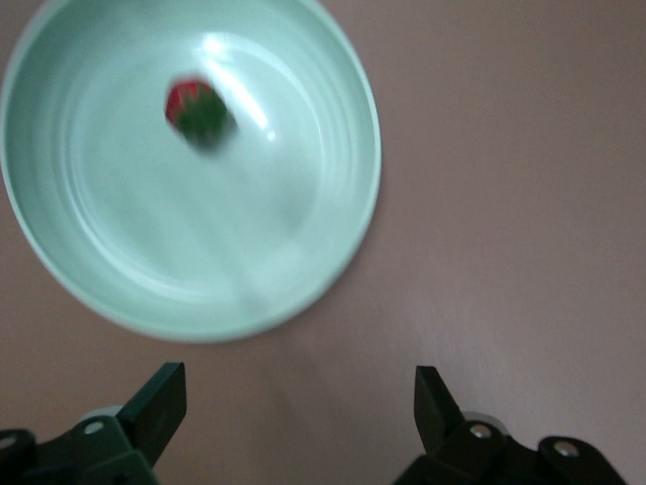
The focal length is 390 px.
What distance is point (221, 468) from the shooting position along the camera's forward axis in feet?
0.809

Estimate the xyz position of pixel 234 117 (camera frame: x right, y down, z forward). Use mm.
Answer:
(-51, -72, 219)

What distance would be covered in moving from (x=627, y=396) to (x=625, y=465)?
46 mm

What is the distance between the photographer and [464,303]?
0.239m

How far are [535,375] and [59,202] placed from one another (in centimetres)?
30.1

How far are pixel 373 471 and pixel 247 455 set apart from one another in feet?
0.267

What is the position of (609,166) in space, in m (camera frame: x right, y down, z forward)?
(0.170, -0.048, 0.233)

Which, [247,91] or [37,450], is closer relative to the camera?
[37,450]

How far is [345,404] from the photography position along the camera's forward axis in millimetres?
244

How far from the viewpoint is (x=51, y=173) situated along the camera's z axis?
0.699 feet

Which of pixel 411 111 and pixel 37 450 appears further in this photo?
pixel 411 111

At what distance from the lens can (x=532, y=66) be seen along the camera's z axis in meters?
0.226

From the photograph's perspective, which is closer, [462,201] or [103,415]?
[103,415]

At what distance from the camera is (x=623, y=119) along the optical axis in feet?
0.754

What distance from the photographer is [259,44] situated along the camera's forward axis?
0.213m

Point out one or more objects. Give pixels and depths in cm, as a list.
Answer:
- plate (343, 217): 21.9 cm

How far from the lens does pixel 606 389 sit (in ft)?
0.811

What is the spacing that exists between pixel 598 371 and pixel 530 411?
5.0 cm
